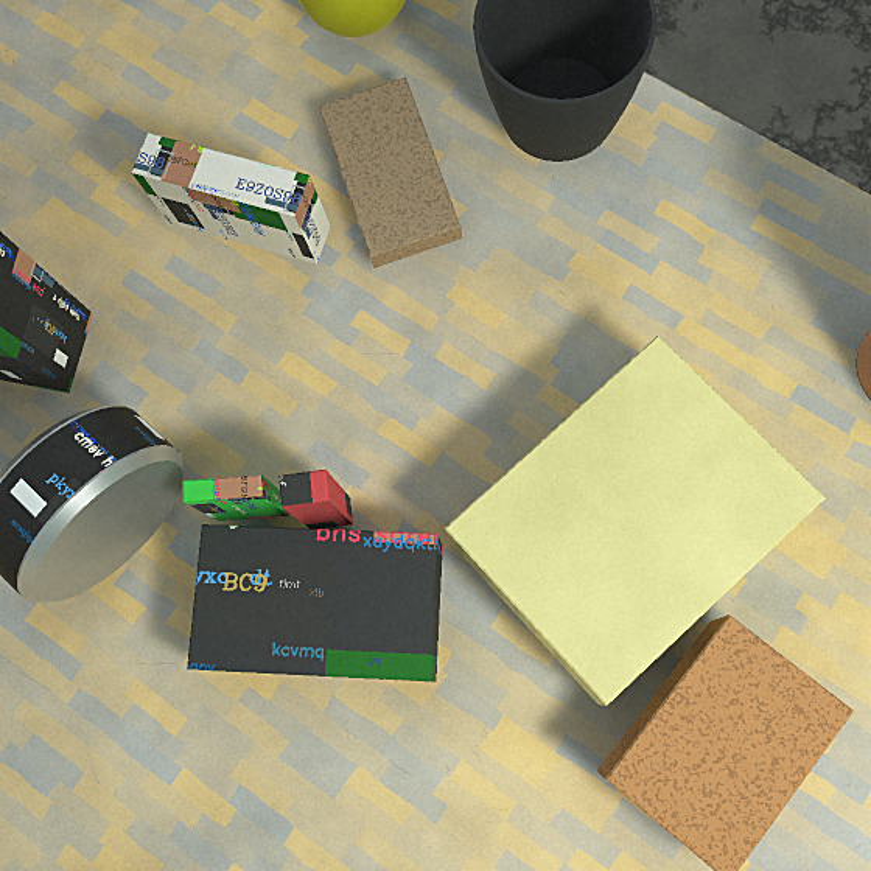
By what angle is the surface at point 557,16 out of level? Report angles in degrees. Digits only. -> 80
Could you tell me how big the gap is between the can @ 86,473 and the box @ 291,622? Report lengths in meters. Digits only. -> 0.02
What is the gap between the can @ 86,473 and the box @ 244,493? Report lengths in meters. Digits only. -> 0.01
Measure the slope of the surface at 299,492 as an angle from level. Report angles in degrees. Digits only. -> 0
